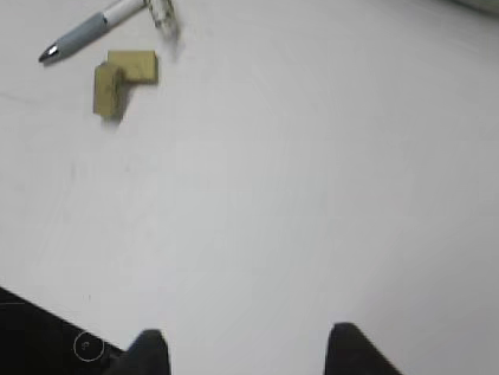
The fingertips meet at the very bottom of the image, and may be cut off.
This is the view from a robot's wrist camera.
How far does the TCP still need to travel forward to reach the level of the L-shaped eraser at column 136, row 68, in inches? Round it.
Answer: 12in
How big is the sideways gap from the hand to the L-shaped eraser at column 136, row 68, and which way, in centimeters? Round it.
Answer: left 7cm
